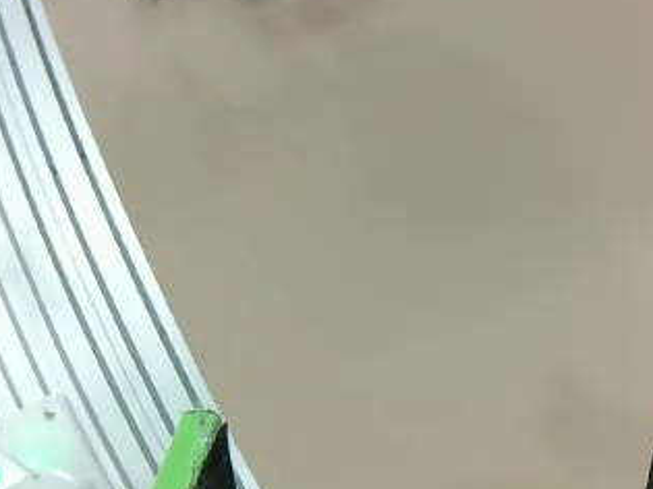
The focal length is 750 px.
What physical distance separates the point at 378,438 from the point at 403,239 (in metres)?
0.130

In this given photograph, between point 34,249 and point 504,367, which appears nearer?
point 504,367

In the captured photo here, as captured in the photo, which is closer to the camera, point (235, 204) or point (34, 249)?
point (235, 204)

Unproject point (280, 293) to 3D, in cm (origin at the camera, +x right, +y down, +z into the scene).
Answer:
(-2.9, 3.1, 48.4)

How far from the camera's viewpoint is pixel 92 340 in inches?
24.73

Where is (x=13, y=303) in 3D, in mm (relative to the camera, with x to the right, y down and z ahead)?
(-279, 52, 632)

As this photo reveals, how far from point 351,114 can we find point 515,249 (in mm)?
139

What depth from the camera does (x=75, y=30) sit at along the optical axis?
0.492 meters

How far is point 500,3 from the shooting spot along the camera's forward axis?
48.9cm

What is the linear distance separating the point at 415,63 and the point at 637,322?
231 millimetres

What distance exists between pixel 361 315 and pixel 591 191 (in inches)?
6.89

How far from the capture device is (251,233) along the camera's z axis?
485mm

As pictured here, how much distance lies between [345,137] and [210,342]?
0.159 m

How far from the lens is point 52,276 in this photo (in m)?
0.631

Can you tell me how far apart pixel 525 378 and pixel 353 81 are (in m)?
0.226

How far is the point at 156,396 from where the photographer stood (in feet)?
2.051

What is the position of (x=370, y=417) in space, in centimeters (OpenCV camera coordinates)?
(2.7, 11.2, 48.0)

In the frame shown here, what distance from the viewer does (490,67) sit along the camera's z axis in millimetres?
488

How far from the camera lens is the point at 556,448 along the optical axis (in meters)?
0.477

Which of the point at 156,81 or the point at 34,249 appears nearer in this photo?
the point at 156,81

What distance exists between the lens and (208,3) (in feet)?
1.614
